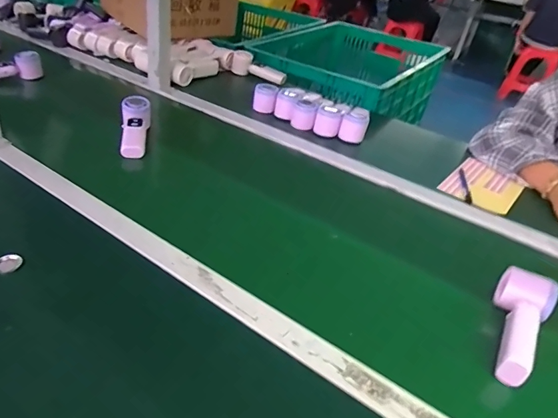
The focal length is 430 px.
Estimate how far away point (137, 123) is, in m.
0.822
